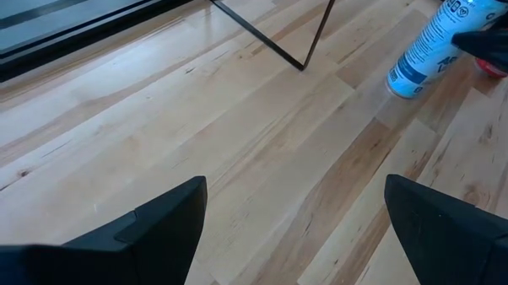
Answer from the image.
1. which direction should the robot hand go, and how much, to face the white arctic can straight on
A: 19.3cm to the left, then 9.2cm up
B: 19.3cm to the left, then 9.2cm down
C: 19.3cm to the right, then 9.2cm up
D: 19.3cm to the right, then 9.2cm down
C: 19.3cm to the right, then 9.2cm up
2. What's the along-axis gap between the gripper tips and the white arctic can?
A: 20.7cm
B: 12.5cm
A: 20.7cm
